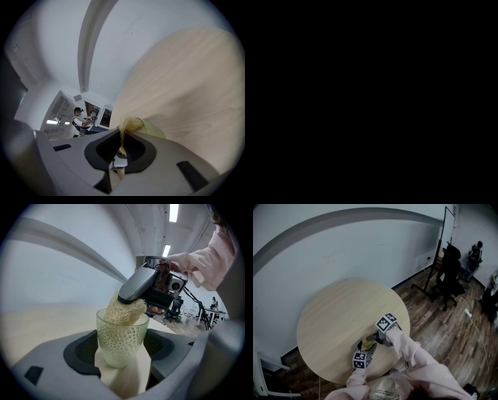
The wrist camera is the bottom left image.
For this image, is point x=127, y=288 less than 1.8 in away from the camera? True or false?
False
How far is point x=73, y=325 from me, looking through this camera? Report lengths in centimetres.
17 cm
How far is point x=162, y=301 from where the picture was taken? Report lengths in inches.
4 in
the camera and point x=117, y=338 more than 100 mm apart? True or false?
False
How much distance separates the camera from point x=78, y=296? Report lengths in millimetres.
641 mm
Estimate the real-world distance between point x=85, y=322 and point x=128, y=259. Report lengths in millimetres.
2183 mm
